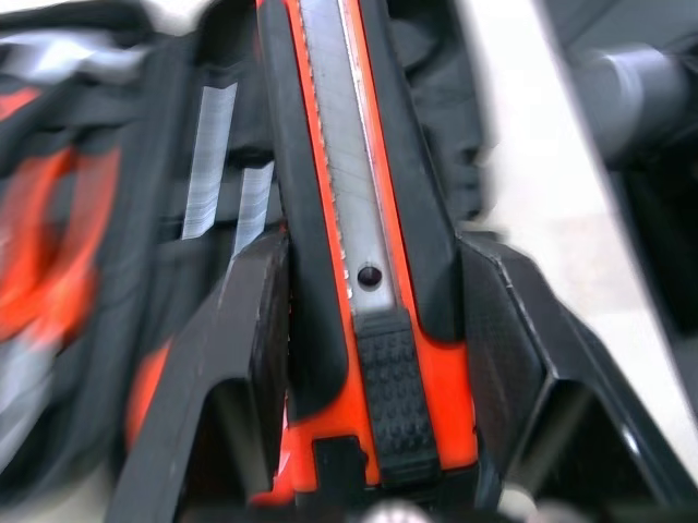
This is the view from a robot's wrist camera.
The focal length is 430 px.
What's the distance from my viewpoint to the point at [562, 59]? Measure in cm. Return JSON. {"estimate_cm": 25.8}
distance from the point at [670, 366] to the point at [562, 59]? Measure in cm. Return JSON. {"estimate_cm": 18.7}
How far from the point at [610, 265] is the point at [309, 208]? Measure in cm. Return JSON. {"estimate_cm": 16.3}
Which is at less depth: the point at [206, 357] or the point at [309, 208]? Return JSON. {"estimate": "point at [206, 357]"}
Compute the depth of the point at [610, 265] in camera coordinates. Measure in cm. Return JSON. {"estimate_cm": 19.3}
Estimate the camera's range to the point at [385, 318]. Measure in cm. Return JSON. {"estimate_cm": 8.2}
